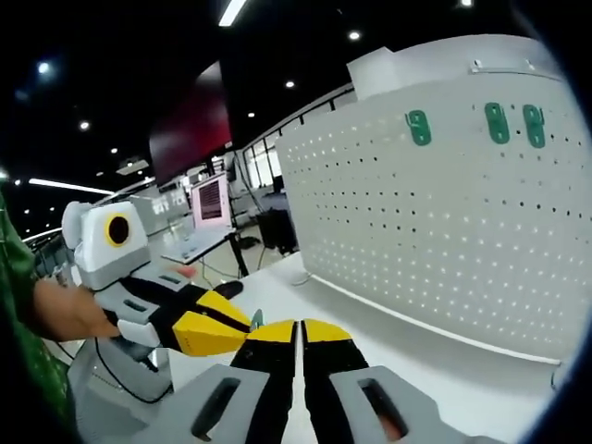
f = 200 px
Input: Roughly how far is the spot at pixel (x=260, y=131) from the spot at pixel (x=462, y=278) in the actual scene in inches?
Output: 227.7
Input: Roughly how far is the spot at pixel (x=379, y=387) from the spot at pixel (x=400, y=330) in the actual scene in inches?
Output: 12.0
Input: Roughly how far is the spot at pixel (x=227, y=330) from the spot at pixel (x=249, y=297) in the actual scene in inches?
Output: 16.6
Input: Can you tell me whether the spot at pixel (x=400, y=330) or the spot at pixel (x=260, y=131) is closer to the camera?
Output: spot at pixel (x=400, y=330)
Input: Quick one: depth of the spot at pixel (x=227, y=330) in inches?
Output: 4.0
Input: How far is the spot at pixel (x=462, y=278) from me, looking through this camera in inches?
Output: 7.5
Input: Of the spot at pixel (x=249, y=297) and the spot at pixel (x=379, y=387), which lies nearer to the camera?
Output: spot at pixel (x=379, y=387)
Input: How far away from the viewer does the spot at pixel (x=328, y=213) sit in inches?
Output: 14.9
